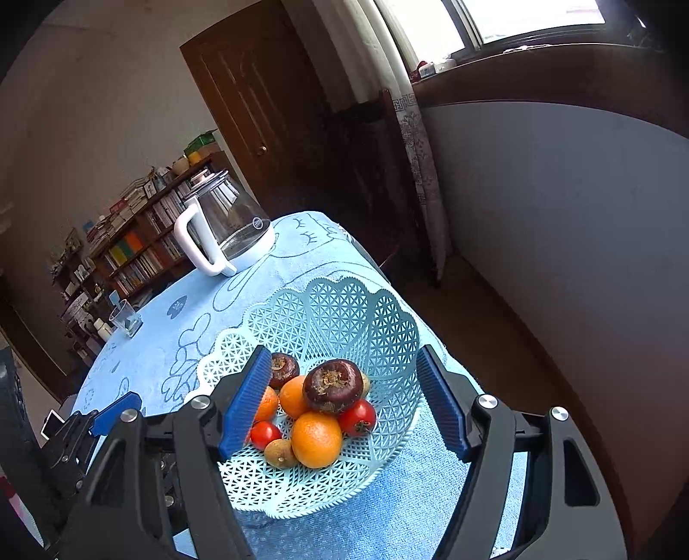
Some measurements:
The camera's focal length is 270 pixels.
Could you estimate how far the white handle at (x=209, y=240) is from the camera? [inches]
17.2 in
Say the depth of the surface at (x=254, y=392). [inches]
3.7 in
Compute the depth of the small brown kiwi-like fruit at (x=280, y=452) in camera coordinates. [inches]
6.4 in
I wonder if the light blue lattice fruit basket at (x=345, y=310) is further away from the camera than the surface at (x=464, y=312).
No
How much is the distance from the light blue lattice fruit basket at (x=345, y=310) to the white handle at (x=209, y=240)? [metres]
0.323 m
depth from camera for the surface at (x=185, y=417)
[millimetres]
63 mm
